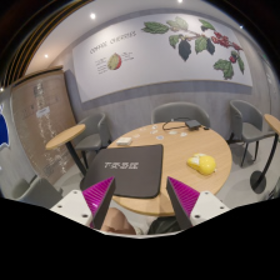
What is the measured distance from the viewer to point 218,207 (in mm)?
61

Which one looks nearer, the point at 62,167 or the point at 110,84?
the point at 110,84

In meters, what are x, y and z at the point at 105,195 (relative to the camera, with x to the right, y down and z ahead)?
(-0.039, 0.063, 0.107)

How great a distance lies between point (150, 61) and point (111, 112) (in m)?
0.985

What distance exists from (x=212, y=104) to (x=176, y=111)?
0.620 m

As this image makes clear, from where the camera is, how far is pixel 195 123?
0.508 metres

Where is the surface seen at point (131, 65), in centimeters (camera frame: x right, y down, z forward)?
(-11.0, -97.5, 120.0)

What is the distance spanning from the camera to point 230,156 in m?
0.280

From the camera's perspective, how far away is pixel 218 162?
0.281m

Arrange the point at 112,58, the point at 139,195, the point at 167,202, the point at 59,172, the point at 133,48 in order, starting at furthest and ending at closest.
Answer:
the point at 59,172 > the point at 112,58 > the point at 133,48 > the point at 139,195 > the point at 167,202

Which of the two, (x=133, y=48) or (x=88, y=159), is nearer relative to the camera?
(x=133, y=48)

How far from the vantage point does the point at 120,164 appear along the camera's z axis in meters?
0.384

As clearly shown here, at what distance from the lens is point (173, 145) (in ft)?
1.416

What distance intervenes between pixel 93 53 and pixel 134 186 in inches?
71.26

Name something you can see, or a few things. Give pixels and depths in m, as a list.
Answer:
- table (169,135): 0.511 m
- mat (131,170): 0.343 m
- yellow mouse (201,161): 0.274 m

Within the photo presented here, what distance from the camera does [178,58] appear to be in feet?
3.338

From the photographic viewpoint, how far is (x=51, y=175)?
1.337 meters

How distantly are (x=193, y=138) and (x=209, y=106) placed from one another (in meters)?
1.225
